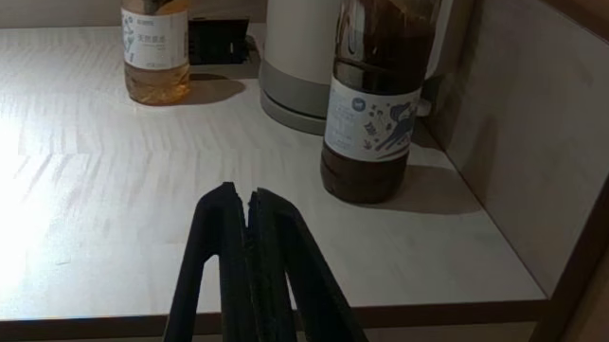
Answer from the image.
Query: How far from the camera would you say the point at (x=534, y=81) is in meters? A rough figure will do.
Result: 0.43 metres
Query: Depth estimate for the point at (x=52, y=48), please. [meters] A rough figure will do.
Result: 0.70 metres
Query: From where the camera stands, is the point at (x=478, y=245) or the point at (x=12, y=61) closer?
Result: the point at (x=478, y=245)
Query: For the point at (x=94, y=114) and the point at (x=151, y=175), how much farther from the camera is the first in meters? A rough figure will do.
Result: 0.08 metres
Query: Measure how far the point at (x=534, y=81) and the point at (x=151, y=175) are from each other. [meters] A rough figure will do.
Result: 0.28 metres
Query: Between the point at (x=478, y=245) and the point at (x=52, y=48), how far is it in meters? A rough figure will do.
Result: 0.52 metres
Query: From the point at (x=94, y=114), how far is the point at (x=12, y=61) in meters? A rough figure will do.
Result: 0.17 metres
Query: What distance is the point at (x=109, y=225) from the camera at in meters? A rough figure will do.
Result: 0.43 metres
